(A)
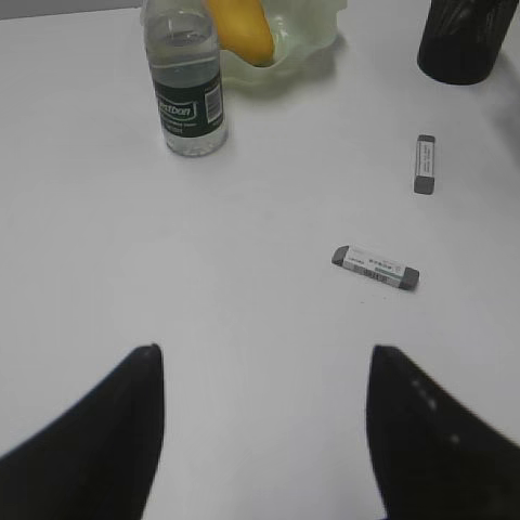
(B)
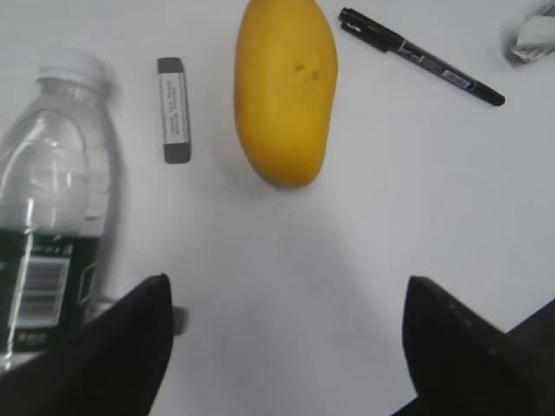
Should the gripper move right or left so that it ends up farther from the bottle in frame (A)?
Right.
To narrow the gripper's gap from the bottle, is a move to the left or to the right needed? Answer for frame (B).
Left.
